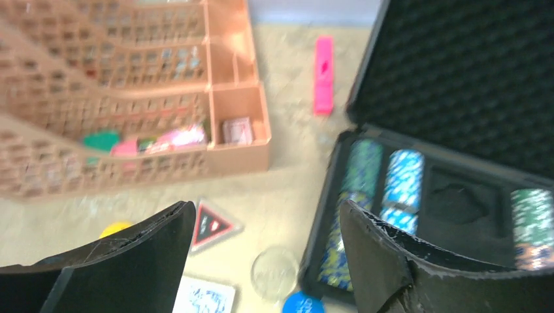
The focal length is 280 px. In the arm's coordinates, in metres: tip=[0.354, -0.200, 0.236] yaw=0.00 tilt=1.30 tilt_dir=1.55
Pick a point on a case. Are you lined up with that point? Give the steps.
Case: at (451, 98)
Spot straight below the gripper: (264, 259)
Error right in the image ≈ 0.236 m
Error up in the image ≈ 0.188 m
Image right, in the arm's axes = (cos(yaw), sin(yaw)) = (cos(0.00), sin(0.00)) = (1.000, 0.000)
Image up, in the arm's axes = (-sin(yaw), cos(yaw)) = (0.000, 1.000)
Move = error right × image right + error up × image up = 0.236 × (1.000, 0.000) + 0.188 × (0.000, 1.000) = (0.236, 0.188) m
Target = tip + move = (0.354, -0.200) + (0.236, 0.188) = (0.590, -0.012) m
Distance to move = √(0.236² + 0.188²) = 0.302 m
Lined up (within 0.02 m)? 0.302 ≥ 0.02, so no
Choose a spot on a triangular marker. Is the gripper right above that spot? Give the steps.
Triangular marker: at (216, 226)
Spot straight below the gripper: (264, 259)
Error right in the image ≈ -0.060 m
Error up in the image ≈ 0.038 m
Image right, in the arm's axes = (cos(yaw), sin(yaw)) = (cos(0.00), sin(0.00)) = (1.000, 0.000)
Image up, in the arm's axes = (-sin(yaw), cos(yaw)) = (0.000, 1.000)
Move = error right × image right + error up × image up = -0.060 × (1.000, 0.000) + 0.038 × (0.000, 1.000) = (-0.060, 0.038) m
Target = tip + move = (0.354, -0.200) + (-0.060, 0.038) = (0.294, -0.162) m
Distance to move = √((-0.060)² + 0.038²) = 0.071 m
Lined up (within 0.02 m)? 0.071 ≥ 0.02, so no
